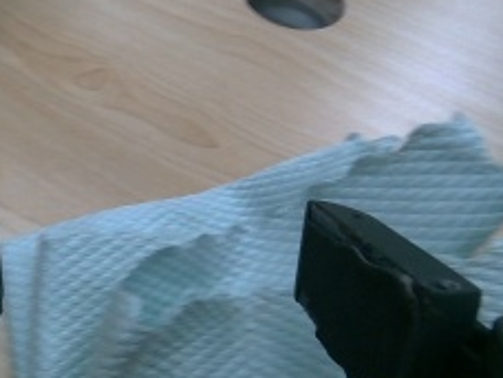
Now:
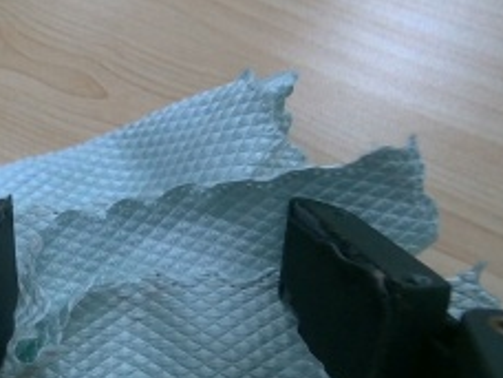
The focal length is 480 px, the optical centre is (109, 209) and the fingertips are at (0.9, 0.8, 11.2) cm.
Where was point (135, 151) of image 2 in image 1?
[251, 200]
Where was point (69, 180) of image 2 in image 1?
[193, 221]
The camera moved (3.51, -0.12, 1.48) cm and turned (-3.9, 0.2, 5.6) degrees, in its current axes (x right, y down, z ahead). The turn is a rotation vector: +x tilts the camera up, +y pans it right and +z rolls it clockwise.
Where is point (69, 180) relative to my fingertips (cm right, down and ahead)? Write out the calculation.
Same point in image 1: (193, 221)
Lens distortion: small
Corrected for the turn = (193, 221) rotated by (3.9, -0.2, -5.6) degrees = (191, 180)
Disparity in x = 191 − 69 = 122 px
Pixels from centre = 191 − 109 = 82 px
Depth = (focal length × move right − pixels from centre × move ahead) ÷ disparity = (480 × 3.51 − 82 × 1.48) ÷ 122 = (1684.8 − 121.36) ÷ 122 = 1563.44 ÷ 122 = 12.8 cm
Right of the camera = (x − centre x) × depth ÷ focal length = (69 − 109) × 12.8 ÷ 480 = -1.1 cm
Down from the camera = (y − centre y) × depth ÷ focal length = (180 − 209) × 12.8 ÷ 480 = -0.8 cm
Offset = (right, down, depth) − fingertips = (-1.1, -0.8, 12.8) − (0.9, 0.8, 11.2) = (-2.0, -1.6, 1.6) cm
Between the fingers? no
